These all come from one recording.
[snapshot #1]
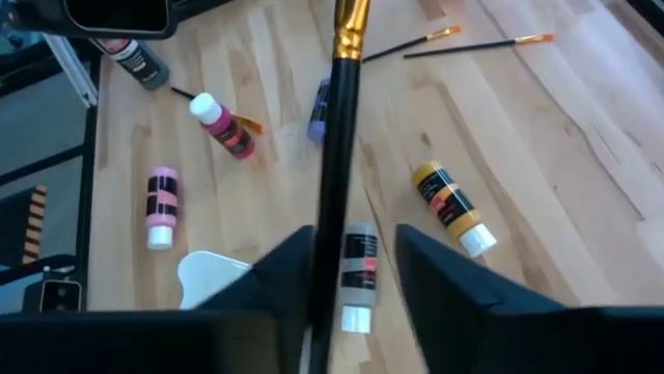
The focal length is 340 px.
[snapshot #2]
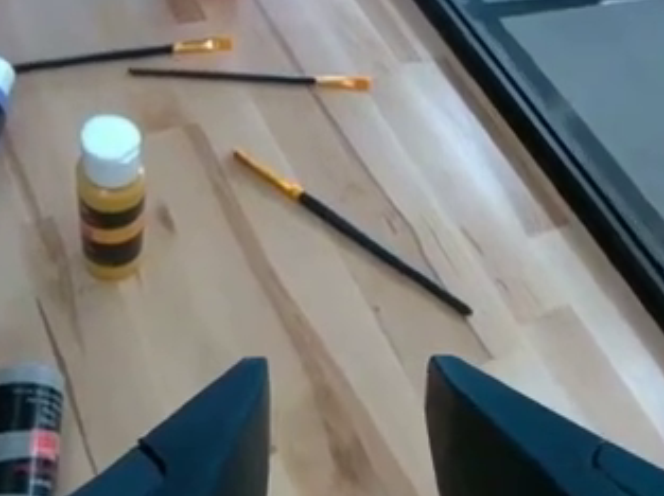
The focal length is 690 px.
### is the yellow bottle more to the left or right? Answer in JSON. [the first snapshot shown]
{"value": "right"}

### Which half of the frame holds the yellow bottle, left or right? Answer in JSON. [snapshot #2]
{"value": "left"}

